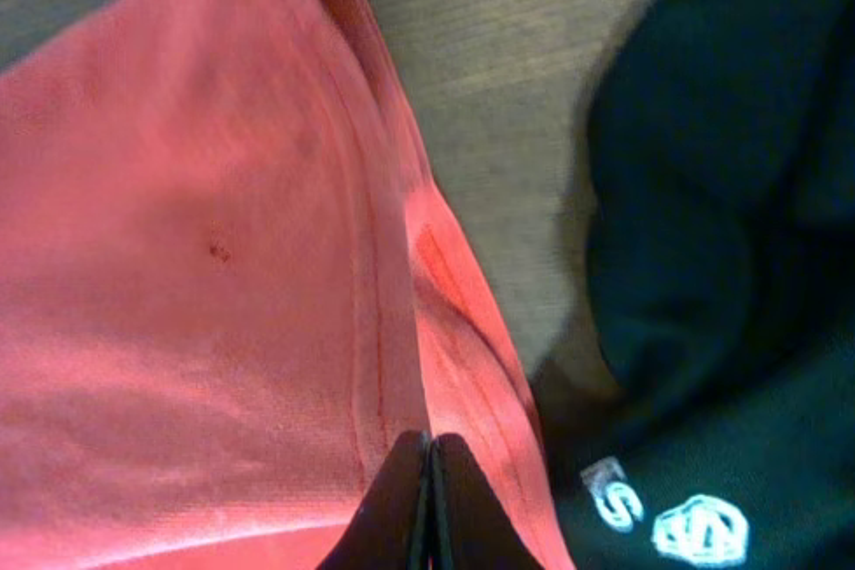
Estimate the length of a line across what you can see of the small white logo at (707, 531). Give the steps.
Real size ≈ 2.3 cm
Edge pixels: (653, 531), (747, 531)
Apparent size = 747 - 653 = 94 px
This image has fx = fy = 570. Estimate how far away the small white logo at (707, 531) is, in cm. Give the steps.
Distance from the camera = focal length · real size / apparent size = 570 · 2.3 / 94 = 13.9 cm
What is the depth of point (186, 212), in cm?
19.3
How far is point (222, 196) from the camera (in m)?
0.189
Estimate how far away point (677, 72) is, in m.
0.148
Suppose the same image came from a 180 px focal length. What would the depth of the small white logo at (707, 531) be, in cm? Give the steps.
Distance from the camera = focal length · real size / apparent size = 180 · 2.3 / 94 = 4.4 cm
